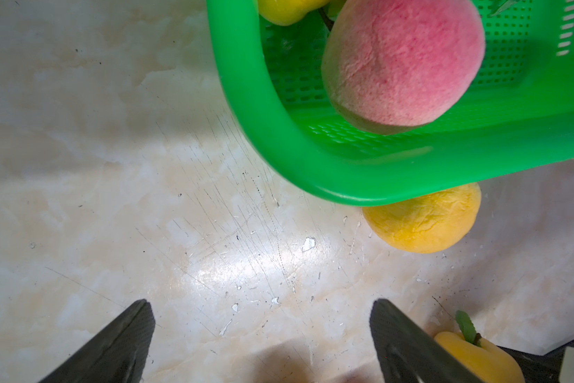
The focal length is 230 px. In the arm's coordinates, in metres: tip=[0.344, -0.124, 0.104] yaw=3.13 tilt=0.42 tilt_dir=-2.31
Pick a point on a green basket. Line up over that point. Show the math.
Green basket: pixel (469, 142)
Where the gripper would land: (225, 233)
Error right in the picture ≈ 0.108 m
Error up in the picture ≈ 0.064 m
Picture right, in the arm's axes = (cos(yaw), sin(yaw)) = (cos(3.13), sin(3.13)) = (-1.000, 0.012)
Picture up, in the arm's axes = (-sin(yaw), cos(yaw)) = (-0.012, -1.000)
Move = error right * picture right + error up * picture up = 0.108 * (-1.000, 0.012) + 0.064 * (-0.012, -1.000) = (-0.109, -0.063) m
New position = tip + move = (0.344, -0.124) + (-0.109, -0.063) = (0.235, -0.187) m
Distance to move = sqrt((-0.109)^2 + (-0.063)^2) = 0.126 m
Lined up to begin with (within 0.02 m)? 0.126 >= 0.02, so no
